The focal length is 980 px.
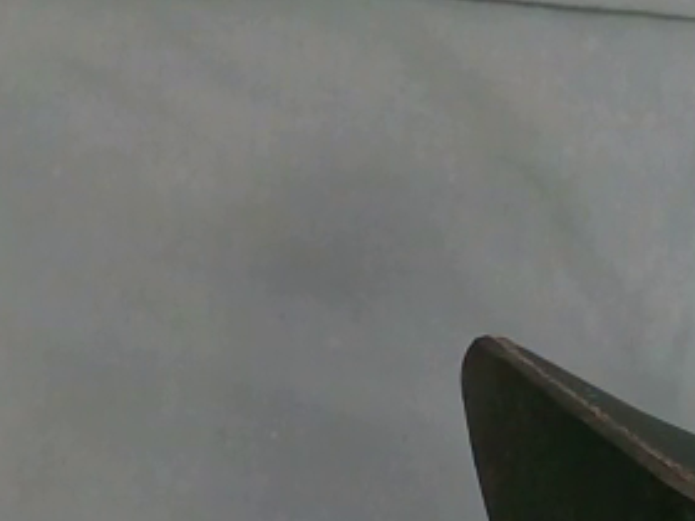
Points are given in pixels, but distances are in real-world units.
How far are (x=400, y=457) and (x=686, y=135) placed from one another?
0.103 metres

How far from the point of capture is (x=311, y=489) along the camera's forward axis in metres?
0.253

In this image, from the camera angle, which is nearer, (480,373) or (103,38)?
(480,373)

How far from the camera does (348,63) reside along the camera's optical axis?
9.56 inches

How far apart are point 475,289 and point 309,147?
0.054 metres

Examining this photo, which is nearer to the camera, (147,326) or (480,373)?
(480,373)

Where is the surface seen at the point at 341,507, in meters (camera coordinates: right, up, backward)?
(-0.002, -0.063, -0.253)

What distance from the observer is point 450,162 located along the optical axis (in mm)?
245

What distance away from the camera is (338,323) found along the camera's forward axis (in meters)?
0.248

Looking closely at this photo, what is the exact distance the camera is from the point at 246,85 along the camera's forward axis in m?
0.243

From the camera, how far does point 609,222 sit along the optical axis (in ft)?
0.807

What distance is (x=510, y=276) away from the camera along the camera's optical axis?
0.811 feet

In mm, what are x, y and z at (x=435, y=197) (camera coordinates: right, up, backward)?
(21, 16, -246)

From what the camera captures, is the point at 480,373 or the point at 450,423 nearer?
the point at 480,373

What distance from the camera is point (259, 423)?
0.251 meters

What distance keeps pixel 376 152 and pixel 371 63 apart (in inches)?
0.86

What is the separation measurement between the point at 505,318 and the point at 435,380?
23 millimetres

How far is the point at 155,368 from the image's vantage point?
0.249 meters

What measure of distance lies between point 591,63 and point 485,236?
0.048 metres

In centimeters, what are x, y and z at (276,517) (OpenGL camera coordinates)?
(-1.9, -6.6, -25.3)

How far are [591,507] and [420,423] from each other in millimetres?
143
